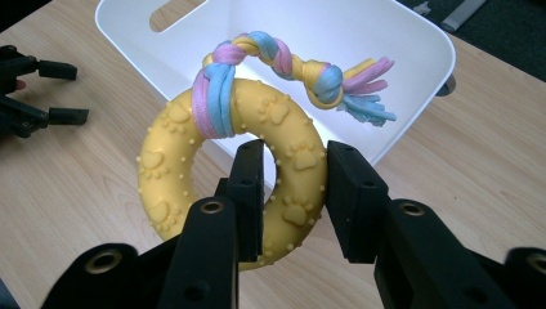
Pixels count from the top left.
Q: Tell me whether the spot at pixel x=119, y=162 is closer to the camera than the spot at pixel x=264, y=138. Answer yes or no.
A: No.
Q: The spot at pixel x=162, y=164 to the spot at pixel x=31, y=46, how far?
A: Roughly 19.0 inches.
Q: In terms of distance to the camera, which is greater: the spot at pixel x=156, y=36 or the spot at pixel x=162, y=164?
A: The spot at pixel x=156, y=36.
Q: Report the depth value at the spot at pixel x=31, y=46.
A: Roughly 16.3 inches.
